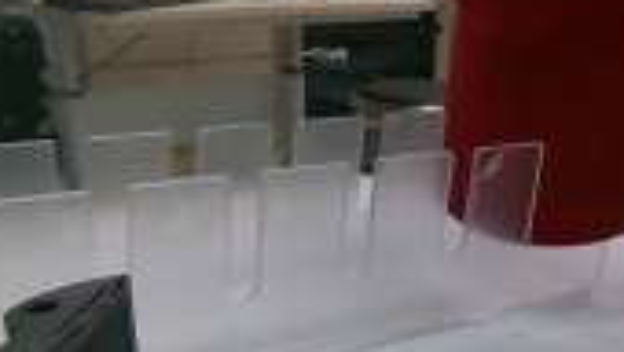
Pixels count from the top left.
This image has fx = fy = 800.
(1) The spot at pixel x=592, y=71 is how far from the camera?
Solution: 0.273 metres.
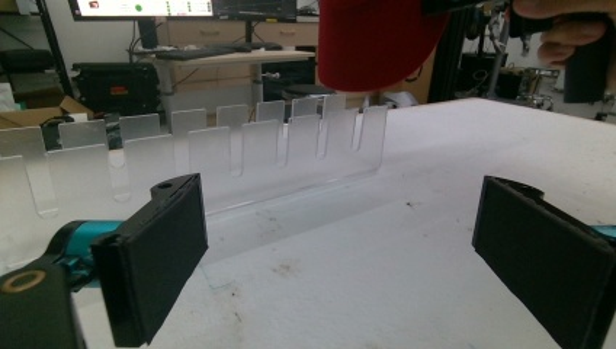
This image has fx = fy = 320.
(2) The spot at pixel x=501, y=144 is how far from the camera?
Solution: 0.411 metres.
